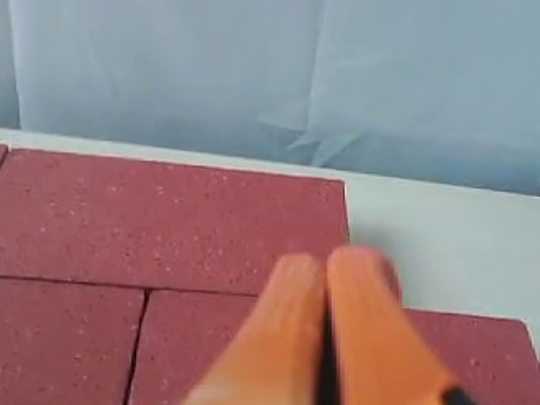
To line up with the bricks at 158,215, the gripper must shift left.
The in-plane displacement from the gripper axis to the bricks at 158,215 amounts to 0.113 metres to the left and 0.190 metres down.
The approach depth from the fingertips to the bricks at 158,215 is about 0.378 metres.
